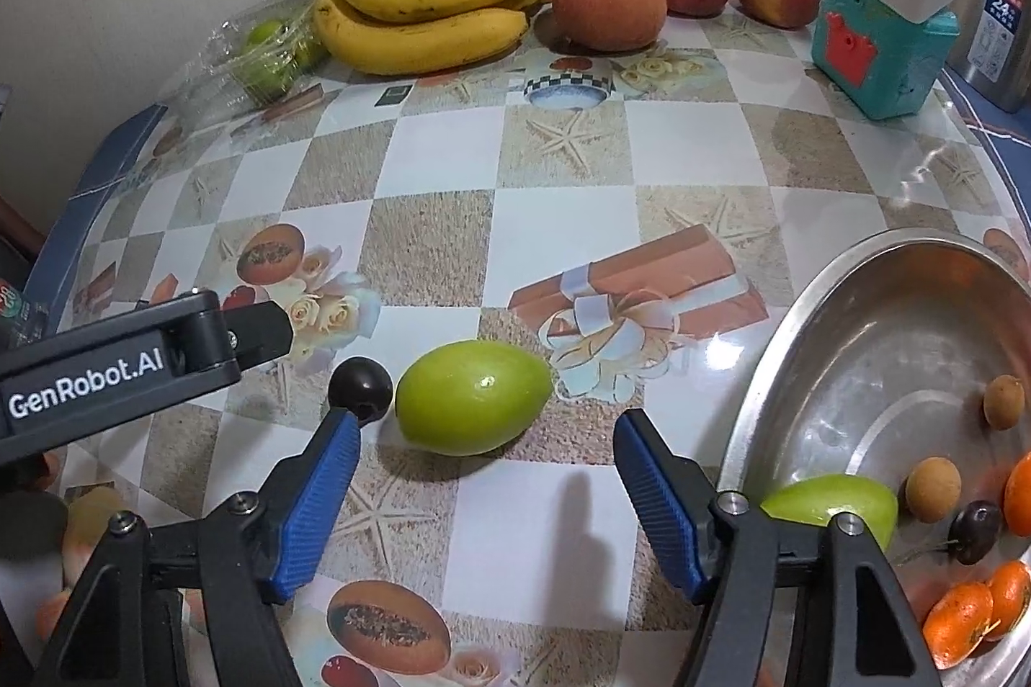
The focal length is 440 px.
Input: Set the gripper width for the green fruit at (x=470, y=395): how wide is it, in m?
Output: 0.051 m
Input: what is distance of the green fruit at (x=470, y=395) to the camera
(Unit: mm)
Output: 136 mm
